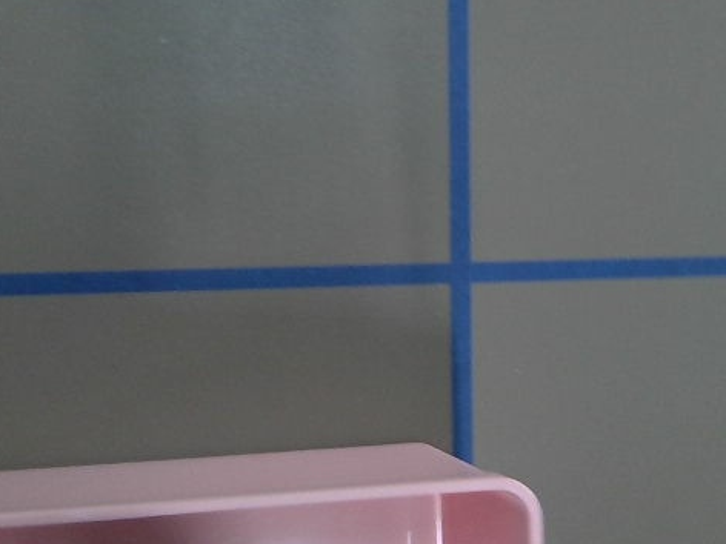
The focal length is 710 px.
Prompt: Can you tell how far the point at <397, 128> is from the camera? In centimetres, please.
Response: 34.1 centimetres or so.

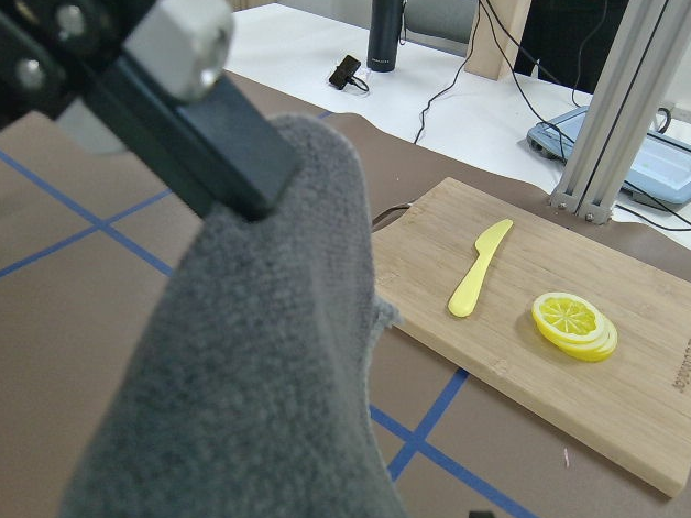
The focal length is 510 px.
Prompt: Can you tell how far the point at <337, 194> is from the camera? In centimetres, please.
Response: 13.3 centimetres or so.

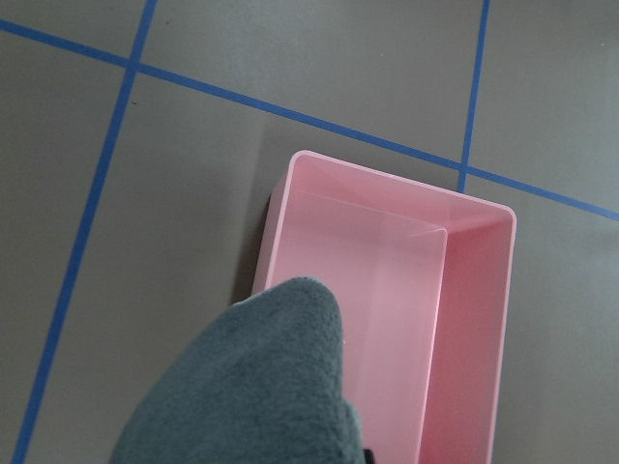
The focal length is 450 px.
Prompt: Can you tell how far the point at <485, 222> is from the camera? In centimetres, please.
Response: 49.3 centimetres or so.

